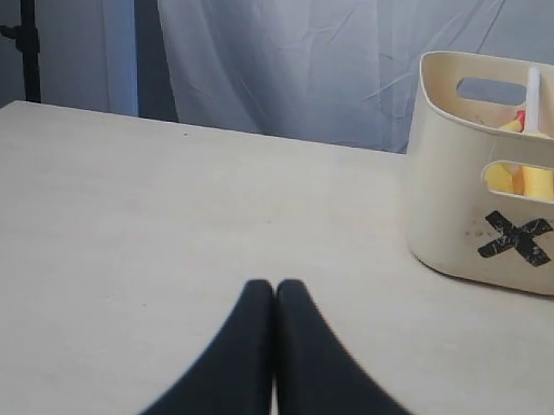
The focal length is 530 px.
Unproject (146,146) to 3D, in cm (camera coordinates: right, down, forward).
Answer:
(-15.5, -7.3, 62.8)

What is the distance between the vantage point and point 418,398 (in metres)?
0.353

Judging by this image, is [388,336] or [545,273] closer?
[388,336]

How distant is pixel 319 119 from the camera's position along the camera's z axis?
856 mm

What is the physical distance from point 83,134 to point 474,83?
48.4 cm

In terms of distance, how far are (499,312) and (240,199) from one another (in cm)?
25.7

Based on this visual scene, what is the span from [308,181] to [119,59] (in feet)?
1.976

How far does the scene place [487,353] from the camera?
15.55 inches

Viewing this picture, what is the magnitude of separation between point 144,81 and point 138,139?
0.413 meters

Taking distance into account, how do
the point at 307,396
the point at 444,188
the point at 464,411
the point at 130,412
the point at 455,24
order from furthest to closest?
the point at 455,24
the point at 444,188
the point at 464,411
the point at 130,412
the point at 307,396

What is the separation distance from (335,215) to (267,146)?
170mm

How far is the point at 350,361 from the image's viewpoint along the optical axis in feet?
0.280

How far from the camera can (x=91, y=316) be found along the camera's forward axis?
0.384m

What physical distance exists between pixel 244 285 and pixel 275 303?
328 millimetres

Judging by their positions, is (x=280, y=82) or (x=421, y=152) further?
(x=280, y=82)

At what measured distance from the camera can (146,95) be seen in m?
1.029

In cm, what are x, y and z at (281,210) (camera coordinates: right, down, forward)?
(0.4, 0.3, 53.4)

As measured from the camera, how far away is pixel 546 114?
0.587 meters

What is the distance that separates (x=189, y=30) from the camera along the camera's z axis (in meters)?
0.896

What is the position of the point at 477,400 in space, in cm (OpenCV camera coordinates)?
(13.0, 12.5, 35.8)

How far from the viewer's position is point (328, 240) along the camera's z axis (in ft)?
1.628

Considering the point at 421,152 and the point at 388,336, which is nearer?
the point at 388,336

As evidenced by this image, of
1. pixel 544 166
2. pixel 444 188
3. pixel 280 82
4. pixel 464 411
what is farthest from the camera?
pixel 280 82
